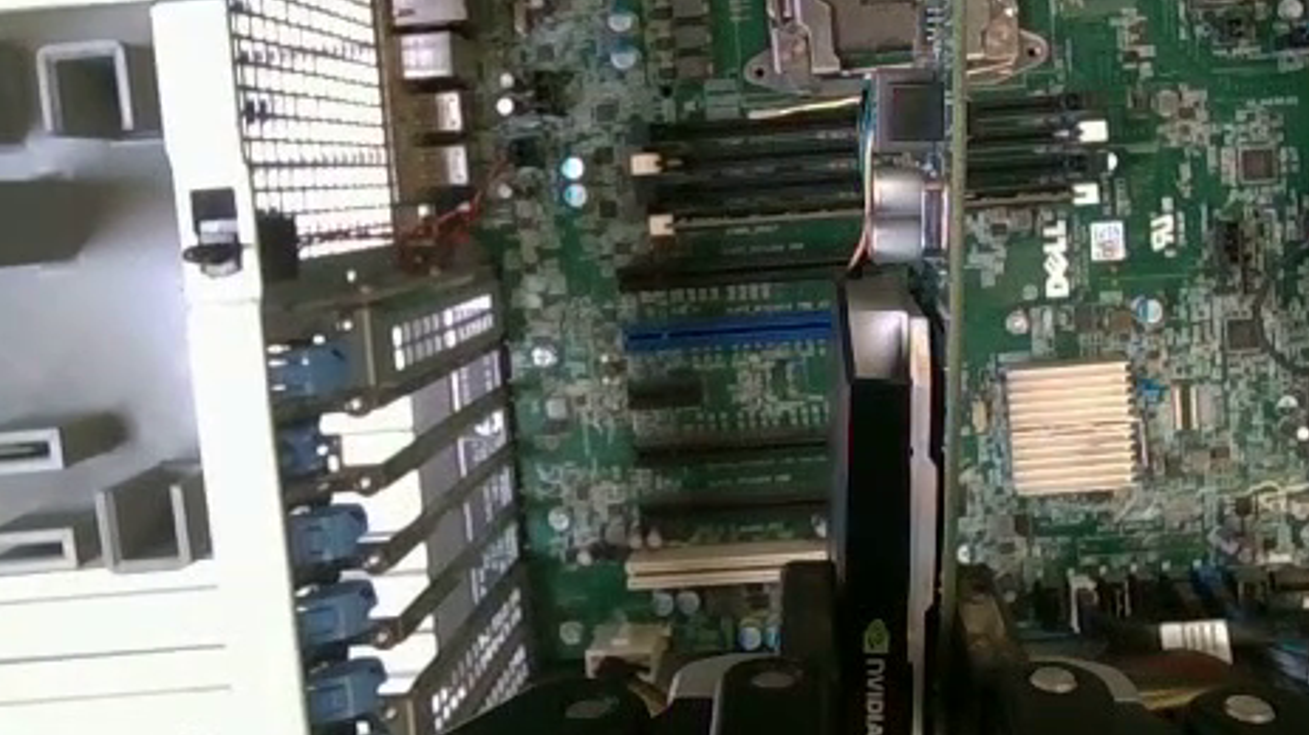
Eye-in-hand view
> What's the minimum gripper opening that fits around the finned silver heatsink at 1070,422? Tell me briefly.
Something like 42 millimeters.
> At what distance from the camera does the green motherboard at 1177,18 appear? Tell me briefly.
It's roughly 377 millimeters from the lens.
> In this image, which is closer: the gpu at 880,696 or the finned silver heatsink at 1070,422? Tell me briefly.
The nearer one is the gpu.
